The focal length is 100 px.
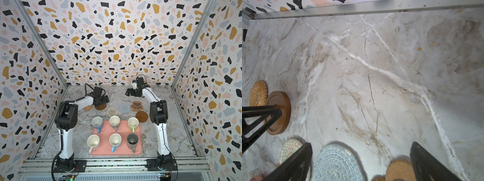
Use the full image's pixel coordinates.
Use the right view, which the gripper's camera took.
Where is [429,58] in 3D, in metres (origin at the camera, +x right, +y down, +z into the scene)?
(0.094, -0.043, 0.147)

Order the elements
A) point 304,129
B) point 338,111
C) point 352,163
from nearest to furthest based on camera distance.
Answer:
1. point 352,163
2. point 338,111
3. point 304,129

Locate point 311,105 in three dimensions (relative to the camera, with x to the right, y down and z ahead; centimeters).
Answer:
(-11.8, 3.2, 23.1)

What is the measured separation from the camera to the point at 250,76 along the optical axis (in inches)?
14.80

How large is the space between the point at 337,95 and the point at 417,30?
173mm

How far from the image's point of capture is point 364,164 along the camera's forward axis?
0.167 meters

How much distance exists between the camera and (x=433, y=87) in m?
0.141

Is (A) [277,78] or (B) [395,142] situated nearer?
(B) [395,142]

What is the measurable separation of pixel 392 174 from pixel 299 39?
348mm

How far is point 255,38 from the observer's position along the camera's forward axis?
388 mm

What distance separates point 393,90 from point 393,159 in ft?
0.316

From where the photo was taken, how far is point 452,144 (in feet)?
0.419

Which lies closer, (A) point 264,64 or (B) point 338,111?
(B) point 338,111

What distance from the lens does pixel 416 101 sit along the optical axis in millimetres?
148

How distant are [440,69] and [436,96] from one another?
3.5 centimetres

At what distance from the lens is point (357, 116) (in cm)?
18.3

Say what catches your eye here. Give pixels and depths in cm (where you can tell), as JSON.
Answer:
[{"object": "metal rail", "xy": [375, 10], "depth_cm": 19.6}, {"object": "light-blue round", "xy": [337, 163], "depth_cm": 18.2}, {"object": "brown disc", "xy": [282, 109]}]

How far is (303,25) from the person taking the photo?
0.274 meters
